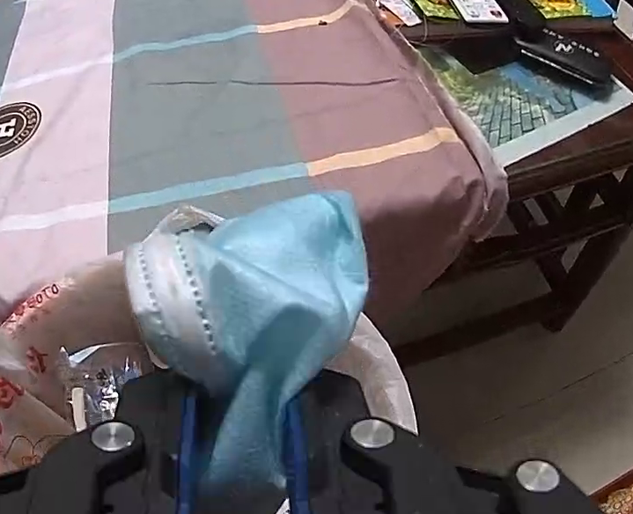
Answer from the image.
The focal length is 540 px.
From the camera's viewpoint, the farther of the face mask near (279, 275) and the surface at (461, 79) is the surface at (461, 79).
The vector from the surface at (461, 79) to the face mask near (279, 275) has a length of 43.8 cm.
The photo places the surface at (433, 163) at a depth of 41.1 cm.
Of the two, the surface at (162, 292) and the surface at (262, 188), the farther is the surface at (262, 188).
